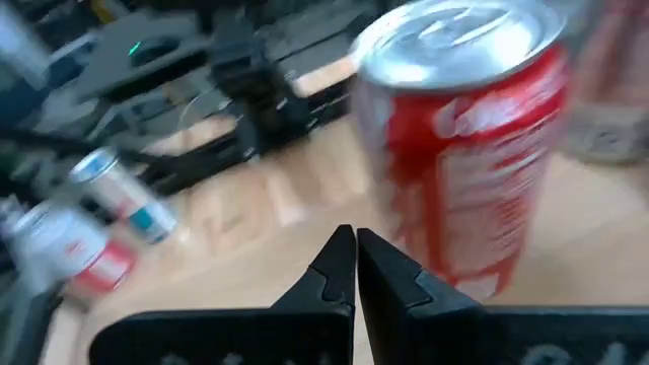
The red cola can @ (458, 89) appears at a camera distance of 81 mm.
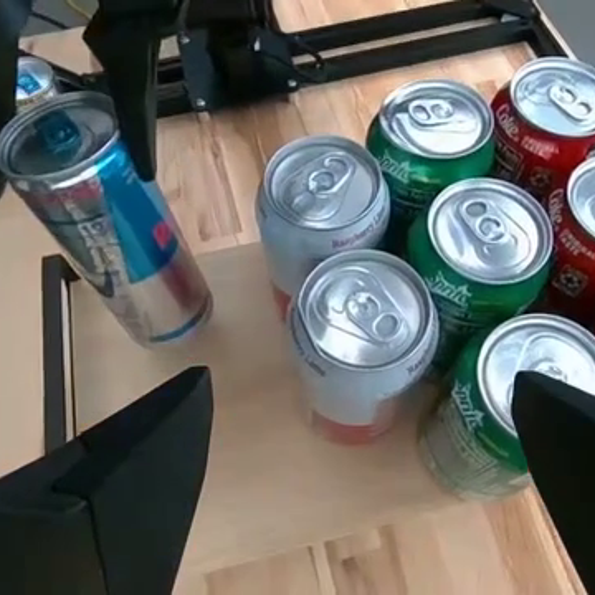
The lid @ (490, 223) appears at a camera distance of 232 mm.
